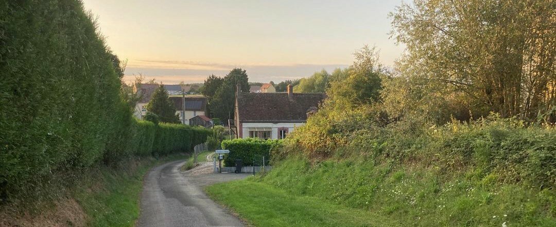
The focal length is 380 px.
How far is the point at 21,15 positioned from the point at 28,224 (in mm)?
3504

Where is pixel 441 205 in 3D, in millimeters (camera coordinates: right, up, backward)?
(3938, -2207, -9062)

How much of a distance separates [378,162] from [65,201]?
32.4 ft

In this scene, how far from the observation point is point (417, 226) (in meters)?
9.15

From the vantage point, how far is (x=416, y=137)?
1293 centimetres

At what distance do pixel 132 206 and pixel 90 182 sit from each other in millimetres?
1632

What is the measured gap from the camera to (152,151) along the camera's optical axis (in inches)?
1560

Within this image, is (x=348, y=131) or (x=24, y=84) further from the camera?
(x=348, y=131)

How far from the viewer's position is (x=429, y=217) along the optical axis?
9117mm

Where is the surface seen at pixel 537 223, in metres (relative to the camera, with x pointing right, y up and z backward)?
(4.68, -1.97, -6.80)

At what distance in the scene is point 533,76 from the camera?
1267 cm

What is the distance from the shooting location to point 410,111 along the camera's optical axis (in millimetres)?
15430

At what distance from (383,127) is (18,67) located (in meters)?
13.5

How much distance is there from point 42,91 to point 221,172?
2308 cm

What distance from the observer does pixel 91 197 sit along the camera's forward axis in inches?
449

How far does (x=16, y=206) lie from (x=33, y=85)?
6.78 ft

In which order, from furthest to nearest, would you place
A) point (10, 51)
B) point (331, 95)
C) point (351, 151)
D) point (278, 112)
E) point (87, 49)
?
1. point (278, 112)
2. point (331, 95)
3. point (351, 151)
4. point (87, 49)
5. point (10, 51)

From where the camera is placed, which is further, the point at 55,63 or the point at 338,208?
the point at 338,208

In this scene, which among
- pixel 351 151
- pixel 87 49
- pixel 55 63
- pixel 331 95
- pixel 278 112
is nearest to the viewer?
pixel 55 63

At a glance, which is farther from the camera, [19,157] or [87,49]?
[87,49]

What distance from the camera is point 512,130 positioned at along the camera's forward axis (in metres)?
9.16

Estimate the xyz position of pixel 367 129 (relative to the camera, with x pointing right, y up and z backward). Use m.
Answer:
(3.82, -0.67, -16.14)

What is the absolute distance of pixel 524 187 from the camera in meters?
7.73
